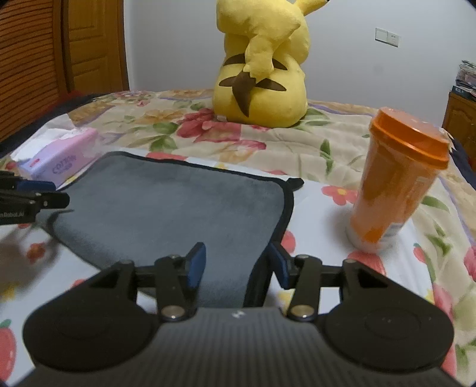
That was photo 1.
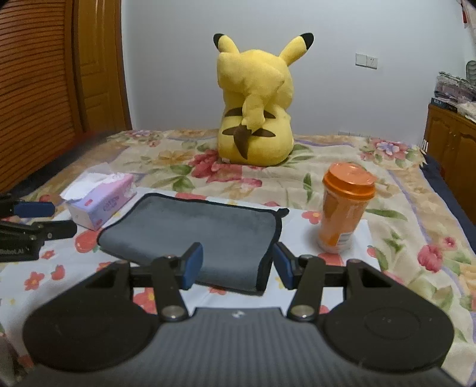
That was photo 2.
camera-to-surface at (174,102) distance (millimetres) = 1684
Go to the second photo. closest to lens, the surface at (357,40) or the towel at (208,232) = towel at (208,232)
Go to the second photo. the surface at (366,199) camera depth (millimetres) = 268
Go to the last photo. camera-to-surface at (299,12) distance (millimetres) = 1100
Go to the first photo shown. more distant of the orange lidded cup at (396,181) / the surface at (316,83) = surface at (316,83)
